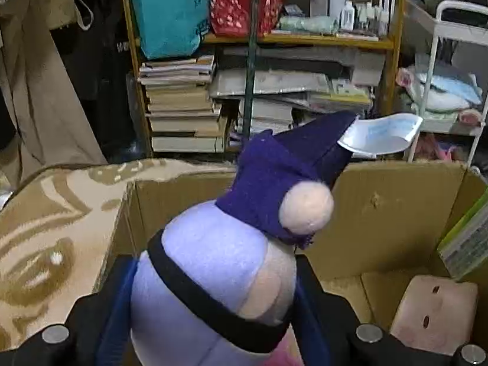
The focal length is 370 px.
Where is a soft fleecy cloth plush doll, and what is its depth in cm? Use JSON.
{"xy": [224, 255], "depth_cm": 9.1}
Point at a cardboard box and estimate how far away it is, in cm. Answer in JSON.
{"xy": [386, 228], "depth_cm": 25.1}
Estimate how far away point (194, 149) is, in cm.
103.8
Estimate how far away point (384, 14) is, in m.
0.818
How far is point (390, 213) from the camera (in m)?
0.244
